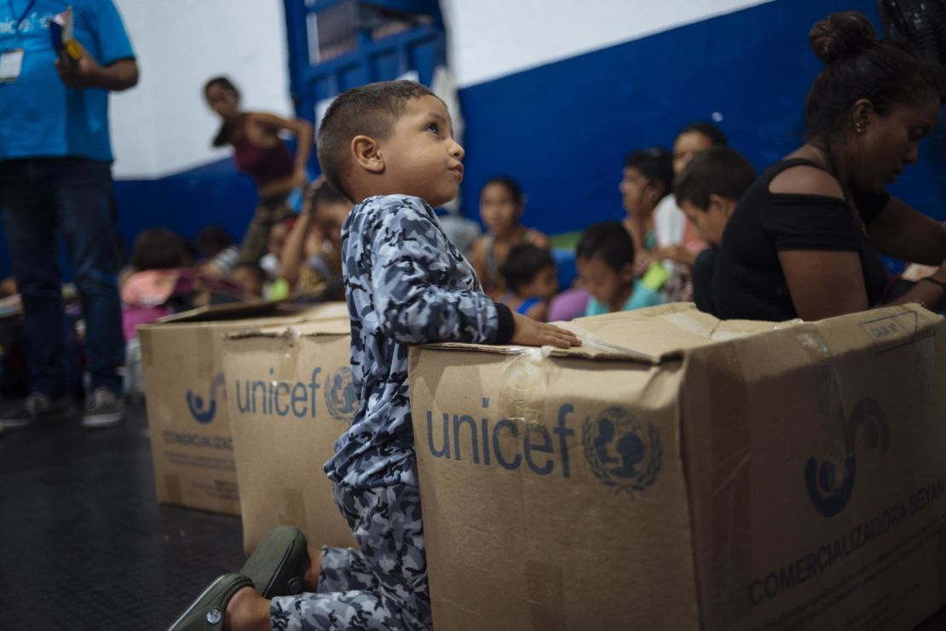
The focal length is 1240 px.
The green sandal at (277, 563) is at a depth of 7.0 feet.
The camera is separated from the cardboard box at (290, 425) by 7.7 feet.
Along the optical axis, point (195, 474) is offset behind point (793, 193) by 1.9 feet.
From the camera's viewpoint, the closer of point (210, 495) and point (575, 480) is point (575, 480).
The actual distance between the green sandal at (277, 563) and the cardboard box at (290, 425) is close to 1.0 feet.
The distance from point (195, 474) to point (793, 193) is 4.7 feet.
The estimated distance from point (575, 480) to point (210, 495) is 4.3 feet.
